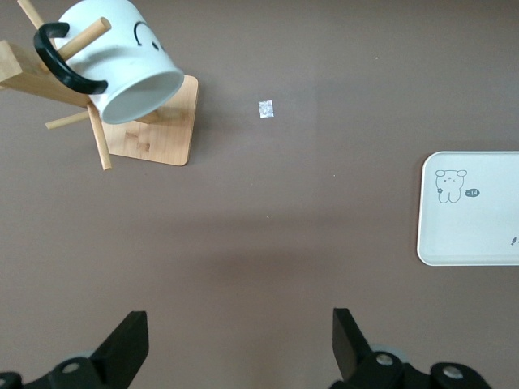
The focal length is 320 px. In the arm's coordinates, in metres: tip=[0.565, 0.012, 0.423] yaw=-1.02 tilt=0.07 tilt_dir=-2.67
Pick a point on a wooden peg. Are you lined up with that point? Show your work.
Wooden peg: pixel (107, 164)
Spot straight below the gripper: (258, 195)
Offset right in the image ~ -0.153 m
Offset up in the image ~ 0.073 m
Image right, in the arm's axes = (cos(yaw), sin(yaw)) = (cos(-1.02), sin(-1.02)) = (0.523, -0.852)
Image up, in the arm's axes = (-sin(yaw), cos(yaw)) = (0.852, 0.523)
Move = offset right * image right + offset up * image up = -0.153 * (0.523, -0.852) + 0.073 * (0.852, 0.523) = (-0.018, 0.169) m
Target = tip + move = (0.565, 0.012) + (-0.018, 0.169) = (0.547, 0.181) m
Length of the move = sqrt((-0.018)**2 + 0.169**2) = 0.170 m
Lined up (within 0.02 m)? 0.170 >= 0.02, so no
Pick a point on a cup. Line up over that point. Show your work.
Cup: pixel (126, 73)
Spot straight below the gripper: (258, 195)
Offset right in the image ~ -0.107 m
Offset up in the image ~ 0.154 m
Image right, in the arm's axes = (cos(yaw), sin(yaw)) = (cos(-1.02), sin(-1.02)) = (0.523, -0.852)
Image up, in the arm's axes = (-sin(yaw), cos(yaw)) = (0.852, 0.523)
Move = offset right * image right + offset up * image up = -0.107 * (0.523, -0.852) + 0.154 * (0.852, 0.523) = (0.075, 0.172) m
Target = tip + move = (0.565, 0.012) + (0.075, 0.172) = (0.640, 0.184) m
Length of the move = sqrt(0.075**2 + 0.172**2) = 0.188 m
Lined up before the move (within 0.02 m)? 0.188 >= 0.02, so no
